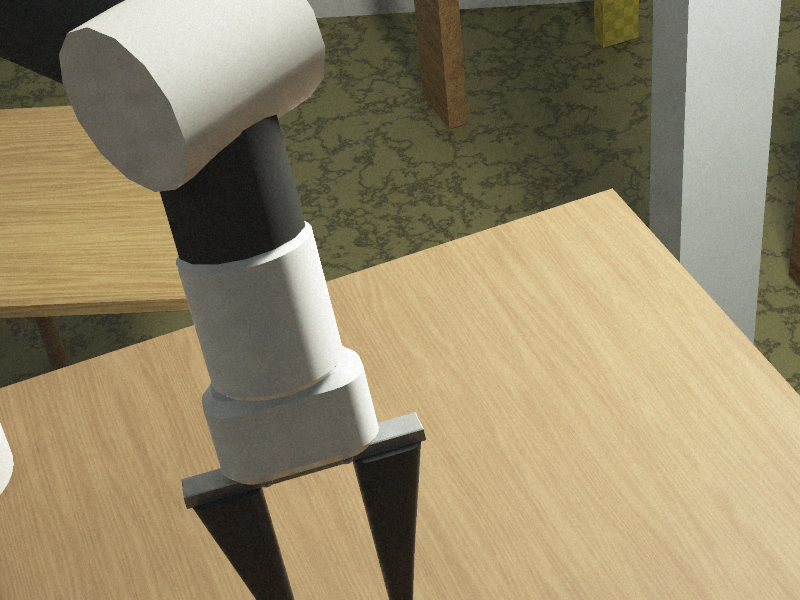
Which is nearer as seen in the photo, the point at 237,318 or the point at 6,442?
the point at 237,318

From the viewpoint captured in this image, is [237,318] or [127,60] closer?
[127,60]

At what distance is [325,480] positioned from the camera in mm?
908

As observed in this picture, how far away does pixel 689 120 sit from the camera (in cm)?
174.9

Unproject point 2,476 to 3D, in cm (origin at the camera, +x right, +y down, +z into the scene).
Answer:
(-24.6, 10.9, 91.9)

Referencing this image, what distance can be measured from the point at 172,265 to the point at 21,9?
1.201 metres

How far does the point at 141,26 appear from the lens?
20.32 inches

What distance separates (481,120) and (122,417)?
1.844m

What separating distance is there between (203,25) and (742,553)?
0.472m

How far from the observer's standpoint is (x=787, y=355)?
2.191 meters

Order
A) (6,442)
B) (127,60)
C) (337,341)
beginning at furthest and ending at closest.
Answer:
(6,442) → (337,341) → (127,60)

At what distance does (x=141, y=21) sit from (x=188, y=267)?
0.325ft

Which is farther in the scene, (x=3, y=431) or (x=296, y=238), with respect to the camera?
(x=3, y=431)

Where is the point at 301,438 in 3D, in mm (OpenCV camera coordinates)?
(-39, 55, 593)

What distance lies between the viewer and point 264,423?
58.8 centimetres

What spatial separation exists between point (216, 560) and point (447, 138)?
1897 millimetres

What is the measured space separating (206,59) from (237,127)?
0.030 m

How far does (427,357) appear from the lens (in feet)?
3.224

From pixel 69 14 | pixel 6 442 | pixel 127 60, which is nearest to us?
pixel 127 60

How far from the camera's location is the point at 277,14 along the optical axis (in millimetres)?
540

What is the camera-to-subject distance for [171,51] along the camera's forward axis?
514 mm

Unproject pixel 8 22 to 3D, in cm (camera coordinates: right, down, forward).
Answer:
(-14.8, -10.5, 56.1)

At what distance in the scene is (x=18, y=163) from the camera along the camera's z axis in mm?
1944
